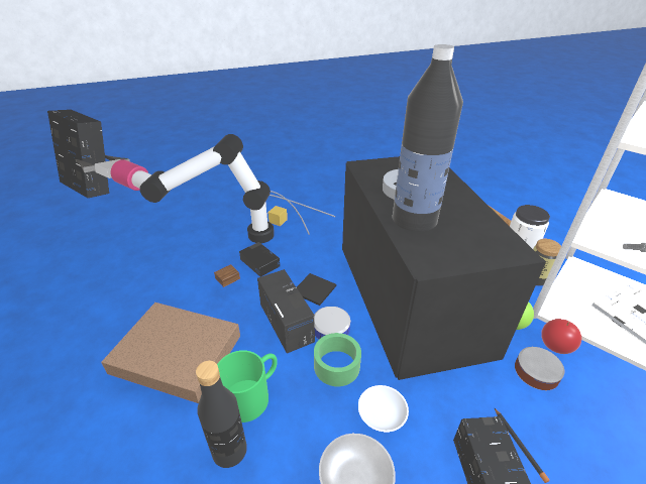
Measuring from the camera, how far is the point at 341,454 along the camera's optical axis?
0.688 m

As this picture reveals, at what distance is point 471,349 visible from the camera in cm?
80.4

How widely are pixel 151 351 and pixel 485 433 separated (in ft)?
2.086

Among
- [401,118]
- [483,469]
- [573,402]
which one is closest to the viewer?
[483,469]

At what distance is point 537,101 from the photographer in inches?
86.10

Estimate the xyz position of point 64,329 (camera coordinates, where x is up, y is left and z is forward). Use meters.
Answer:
(-0.198, 0.586, 0.915)

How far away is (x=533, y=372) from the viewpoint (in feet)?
2.586

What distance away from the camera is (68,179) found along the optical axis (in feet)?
3.916

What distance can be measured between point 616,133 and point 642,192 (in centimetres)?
97.1

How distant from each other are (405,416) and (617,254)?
0.514m

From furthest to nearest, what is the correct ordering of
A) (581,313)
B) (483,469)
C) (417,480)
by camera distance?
(581,313) → (417,480) → (483,469)

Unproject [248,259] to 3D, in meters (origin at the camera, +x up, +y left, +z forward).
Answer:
(-0.047, 0.196, 1.066)

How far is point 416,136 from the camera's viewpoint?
0.658m

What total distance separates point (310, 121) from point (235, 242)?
38.47 inches

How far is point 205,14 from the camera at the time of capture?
96.99 inches

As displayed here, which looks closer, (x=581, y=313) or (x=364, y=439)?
(x=364, y=439)

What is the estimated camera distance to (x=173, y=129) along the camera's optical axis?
6.069 feet

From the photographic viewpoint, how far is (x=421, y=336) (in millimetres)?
741

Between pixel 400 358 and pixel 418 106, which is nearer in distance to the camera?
pixel 418 106

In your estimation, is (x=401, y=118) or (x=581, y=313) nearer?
(x=581, y=313)

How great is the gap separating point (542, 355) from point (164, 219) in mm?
1088

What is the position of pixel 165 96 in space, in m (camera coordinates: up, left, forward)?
(0.804, 0.871, 2.228)

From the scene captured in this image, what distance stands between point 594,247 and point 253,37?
8.169 feet
